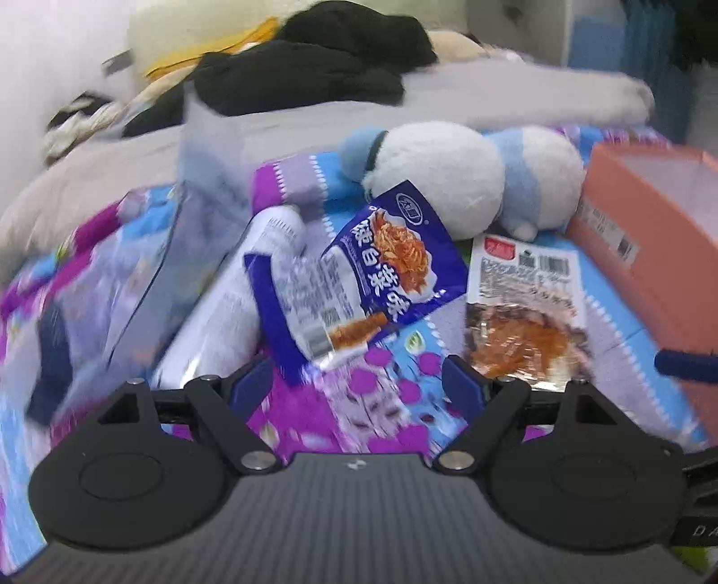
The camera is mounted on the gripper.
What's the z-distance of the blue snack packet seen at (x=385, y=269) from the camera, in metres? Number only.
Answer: 0.272
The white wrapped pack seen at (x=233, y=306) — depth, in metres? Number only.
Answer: 0.225
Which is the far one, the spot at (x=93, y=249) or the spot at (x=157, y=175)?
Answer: spot at (x=157, y=175)
